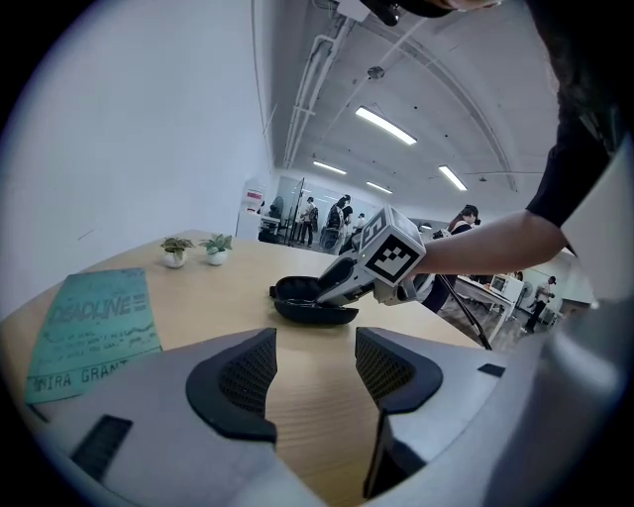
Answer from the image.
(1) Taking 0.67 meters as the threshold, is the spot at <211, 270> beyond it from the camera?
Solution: no
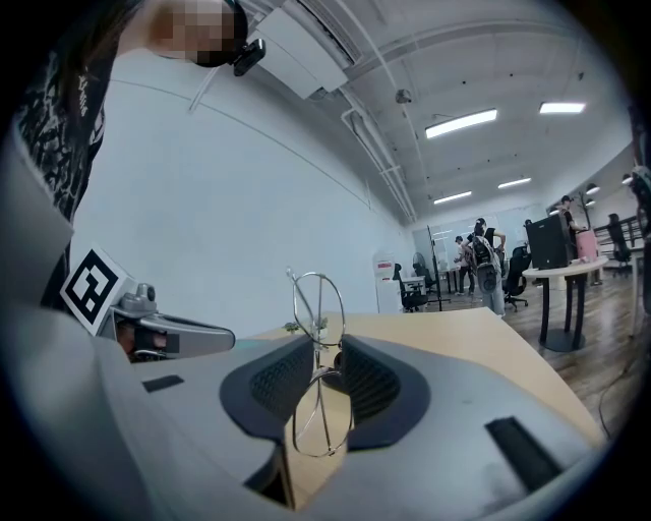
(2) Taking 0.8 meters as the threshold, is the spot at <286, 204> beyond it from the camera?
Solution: yes
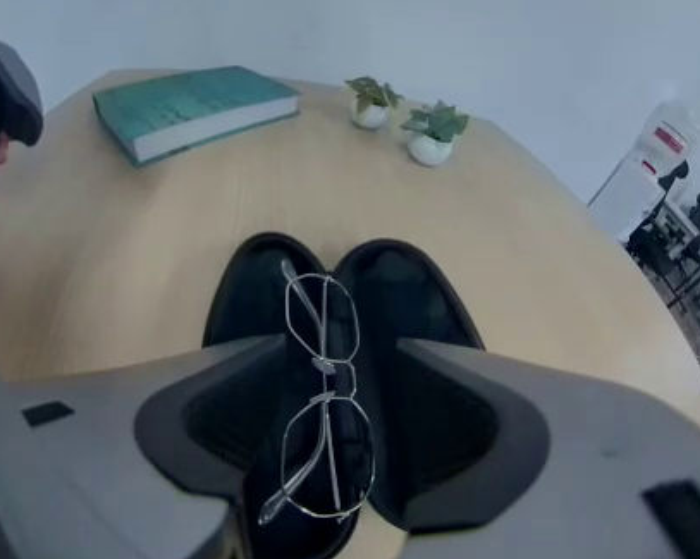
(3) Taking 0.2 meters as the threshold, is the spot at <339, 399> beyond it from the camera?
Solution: no
